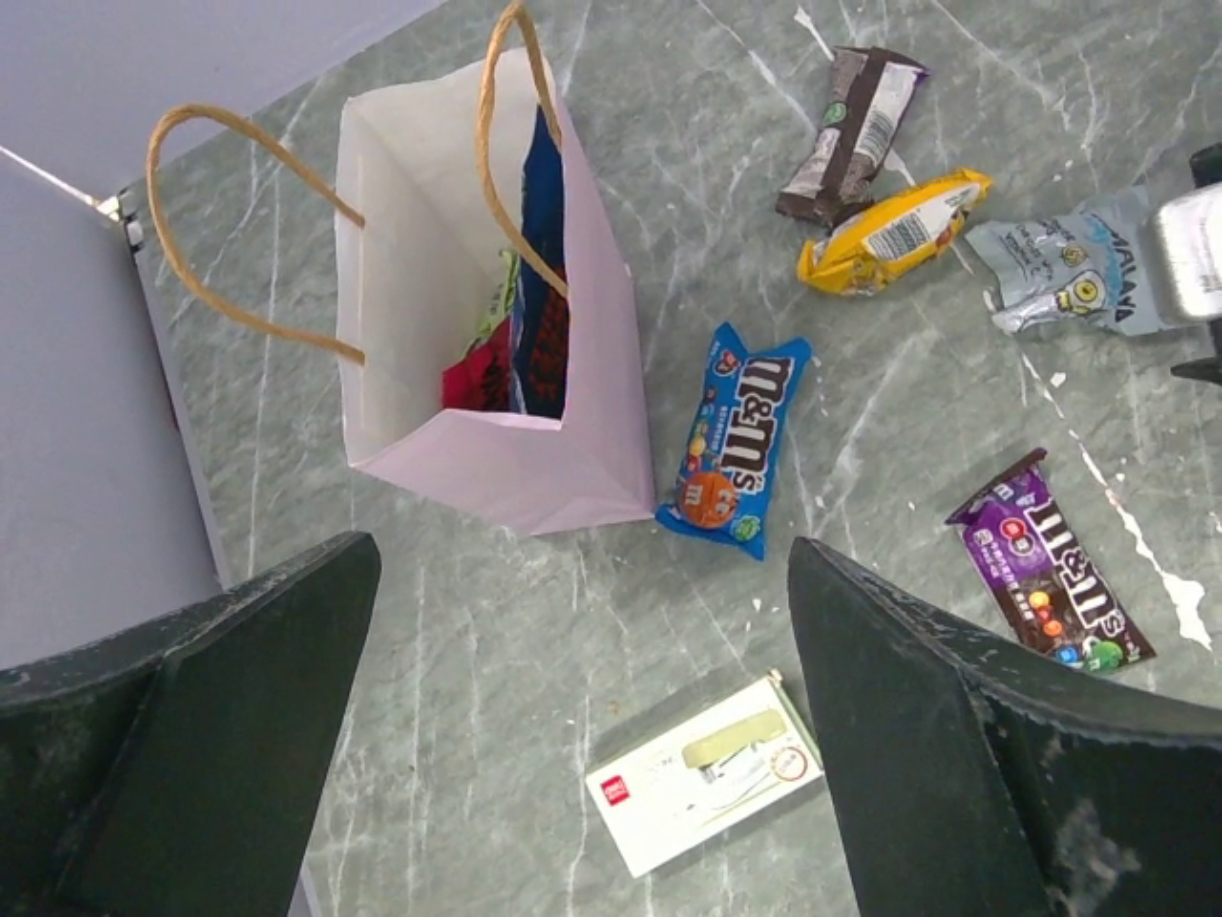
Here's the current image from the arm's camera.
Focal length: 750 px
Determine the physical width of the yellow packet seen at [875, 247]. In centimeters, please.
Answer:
~4.1 cm
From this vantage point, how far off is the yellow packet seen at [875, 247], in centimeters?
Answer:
~40.7 cm
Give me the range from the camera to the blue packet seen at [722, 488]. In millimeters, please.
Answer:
~411 mm
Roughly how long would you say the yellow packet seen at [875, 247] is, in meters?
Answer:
~0.107 m
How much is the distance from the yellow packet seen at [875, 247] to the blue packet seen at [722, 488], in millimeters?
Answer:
~156 mm
